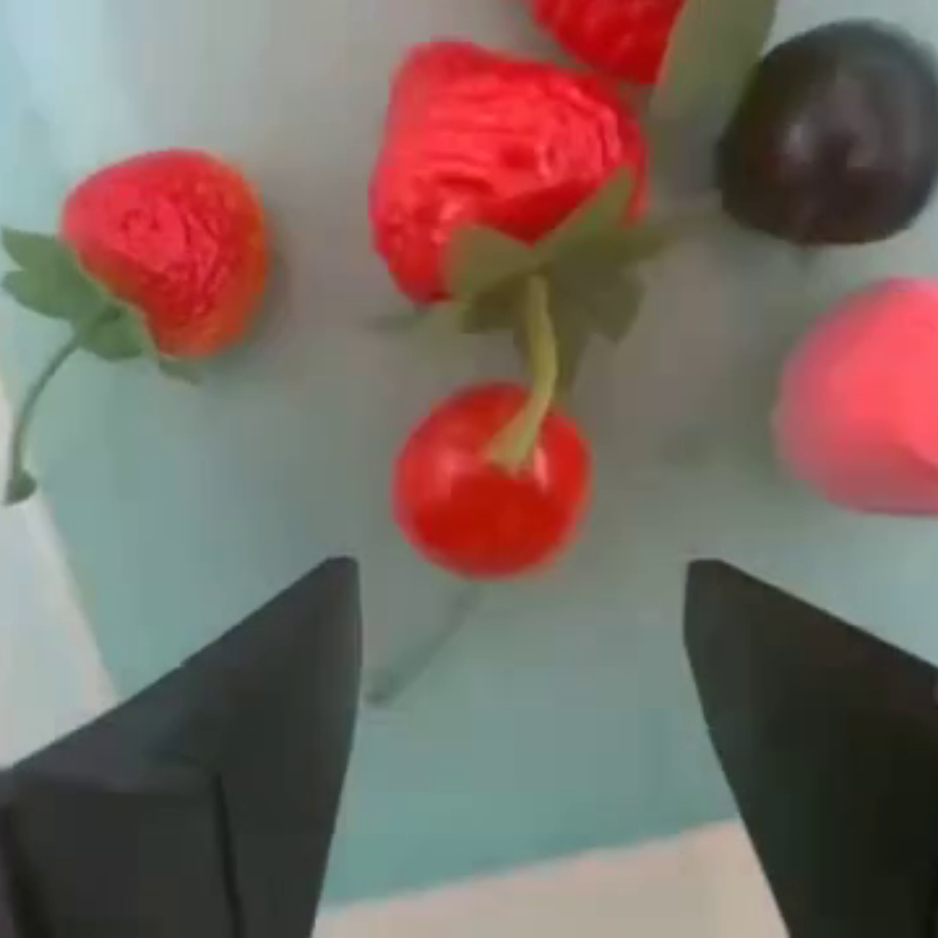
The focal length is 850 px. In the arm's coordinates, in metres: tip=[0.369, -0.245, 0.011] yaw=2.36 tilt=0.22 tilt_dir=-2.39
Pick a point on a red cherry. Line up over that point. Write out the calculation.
Red cherry: pixel (491, 488)
Spot straight below the gripper: (497, 571)
Gap right in the image ≈ -0.003 m
Gap up in the image ≈ 0.016 m
Image right, in the arm's axes = (cos(yaw), sin(yaw)) = (cos(2.36), sin(2.36)) = (-0.710, 0.704)
Image up, in the arm's axes = (-sin(yaw), cos(yaw)) = (-0.704, -0.710)
Move = gap right · image right + gap up · image up = -0.003 · (-0.710, 0.704) + 0.016 · (-0.704, -0.710) = (-0.009, -0.013) m
Goal = tip + move = (0.369, -0.245) + (-0.009, -0.013) = (0.360, -0.258) m
Distance to move = √((-0.009)² + (-0.013)²) = 0.016 m
Lined up to begin with (within 0.02 m)? 0.016 < 0.02, so yes
